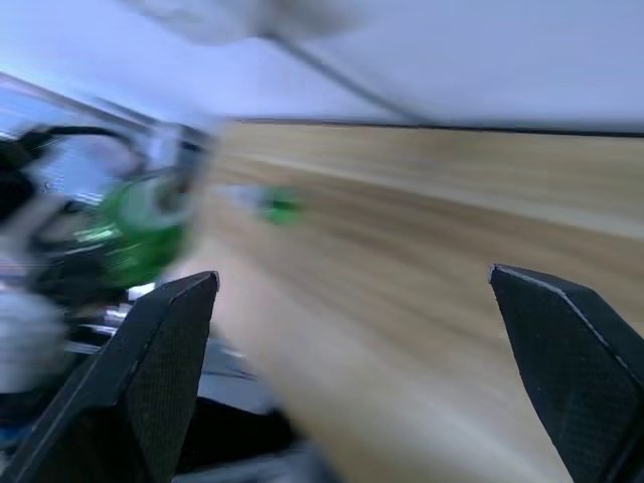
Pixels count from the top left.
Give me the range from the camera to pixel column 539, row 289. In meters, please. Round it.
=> 0.08
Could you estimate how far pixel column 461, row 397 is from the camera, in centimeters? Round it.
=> 25
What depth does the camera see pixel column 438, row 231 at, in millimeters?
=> 291
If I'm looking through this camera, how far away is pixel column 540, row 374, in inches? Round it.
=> 3
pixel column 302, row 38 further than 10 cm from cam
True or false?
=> True.
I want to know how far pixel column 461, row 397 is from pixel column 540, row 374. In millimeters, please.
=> 190
